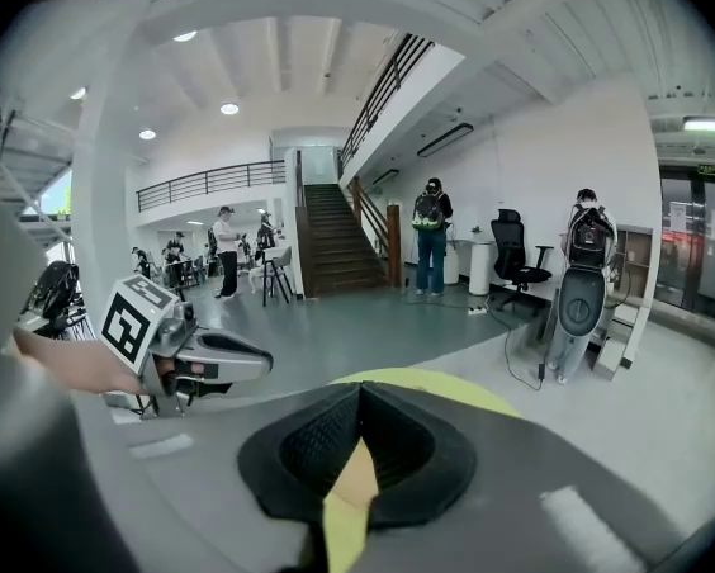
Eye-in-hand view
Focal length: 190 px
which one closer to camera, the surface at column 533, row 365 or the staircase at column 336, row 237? the surface at column 533, row 365
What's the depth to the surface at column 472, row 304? 2.06 meters
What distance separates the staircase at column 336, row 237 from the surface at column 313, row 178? 3.47 meters
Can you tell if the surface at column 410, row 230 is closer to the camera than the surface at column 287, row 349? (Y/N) N
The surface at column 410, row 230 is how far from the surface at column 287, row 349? 3.99 meters
